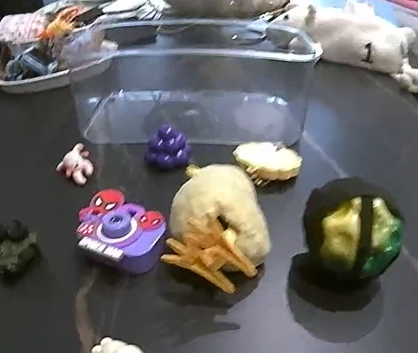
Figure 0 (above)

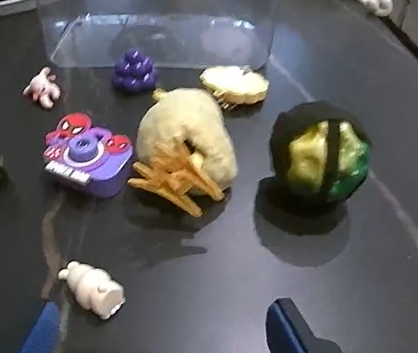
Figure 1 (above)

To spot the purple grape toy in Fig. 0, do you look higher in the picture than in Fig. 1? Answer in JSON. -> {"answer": "no"}
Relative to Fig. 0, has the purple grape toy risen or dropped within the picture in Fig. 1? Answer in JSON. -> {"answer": "risen"}
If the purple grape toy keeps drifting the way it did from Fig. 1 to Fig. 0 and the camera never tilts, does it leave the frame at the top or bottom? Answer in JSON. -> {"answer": "bottom"}
